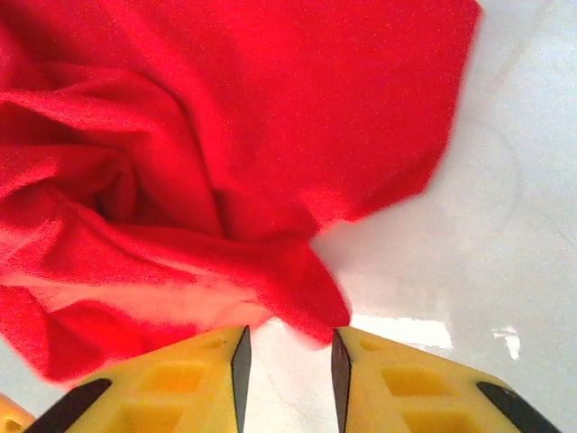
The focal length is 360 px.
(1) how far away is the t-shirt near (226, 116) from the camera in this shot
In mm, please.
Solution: Roughly 146 mm
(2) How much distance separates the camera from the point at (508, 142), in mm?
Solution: Roughly 139 mm
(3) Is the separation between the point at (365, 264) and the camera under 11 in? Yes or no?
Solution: Yes
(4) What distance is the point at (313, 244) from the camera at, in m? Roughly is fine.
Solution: Roughly 0.17 m
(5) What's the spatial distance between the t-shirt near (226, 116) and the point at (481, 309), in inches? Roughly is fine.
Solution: Roughly 5 in
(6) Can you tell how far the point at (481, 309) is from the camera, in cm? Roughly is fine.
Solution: Roughly 15 cm
